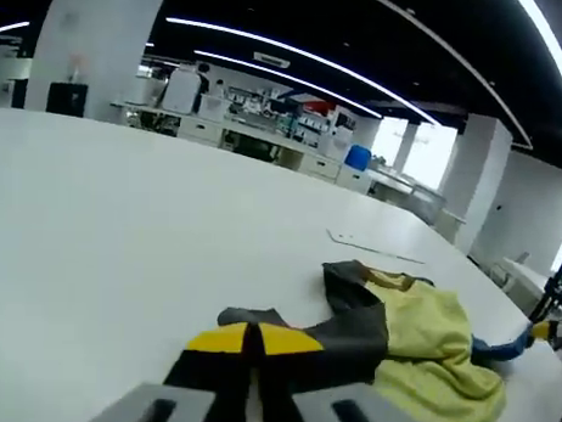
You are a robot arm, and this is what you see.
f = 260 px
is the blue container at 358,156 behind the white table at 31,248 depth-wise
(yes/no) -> Yes
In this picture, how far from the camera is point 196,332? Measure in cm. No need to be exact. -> The camera is 19 centimetres from point 196,332.
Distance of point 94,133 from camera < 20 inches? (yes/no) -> No
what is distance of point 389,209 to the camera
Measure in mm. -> About 1069 millimetres.
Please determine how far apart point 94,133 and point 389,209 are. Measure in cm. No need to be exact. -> It's about 122 centimetres.
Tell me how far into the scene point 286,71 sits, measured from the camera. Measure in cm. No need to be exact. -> 545 centimetres.
